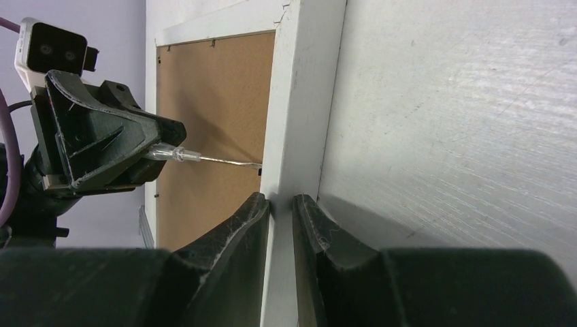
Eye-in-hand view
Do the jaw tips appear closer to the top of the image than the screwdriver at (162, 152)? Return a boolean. False
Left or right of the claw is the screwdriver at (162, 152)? left
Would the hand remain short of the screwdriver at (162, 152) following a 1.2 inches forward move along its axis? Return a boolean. True
